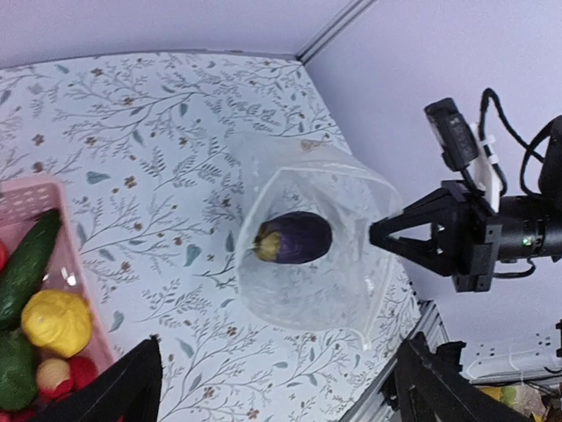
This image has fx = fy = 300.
[request] closer to camera: pixel column 226, row 303 or pixel column 260, row 38?
Options: pixel column 226, row 303 | pixel column 260, row 38
[reply] pixel column 226, row 303
[request] Which is the more faraway one, pixel column 168, row 394 or pixel column 233, row 163?
Options: pixel column 168, row 394 | pixel column 233, row 163
[reply] pixel column 233, row 163
[request] What's the spatial distance between pixel column 468, row 285 and pixel column 226, row 303?
Options: 623 mm | 292 mm | 426 mm | 200 mm
[reply] 292 mm
[request] Which sits closer to the camera, pixel column 530, row 242 or pixel column 96, row 38, in this frame?
Options: pixel column 96, row 38 | pixel column 530, row 242
[reply] pixel column 530, row 242
